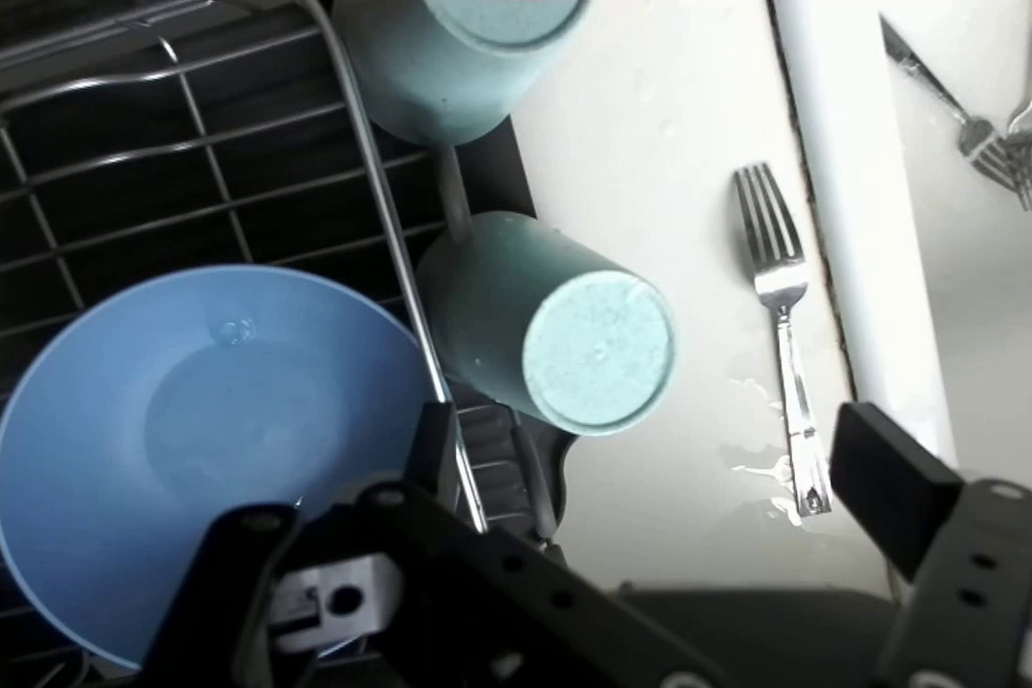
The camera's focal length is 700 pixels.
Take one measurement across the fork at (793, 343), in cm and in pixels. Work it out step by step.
Real size ≈ 20.3 cm
Opposite edges: (760, 165), (826, 512)
Size in the image = √((826 - 760)² + (512 - 165)²) = 353 px
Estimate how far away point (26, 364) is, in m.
0.361
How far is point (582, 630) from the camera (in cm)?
7.8
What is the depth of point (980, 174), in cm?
35.9
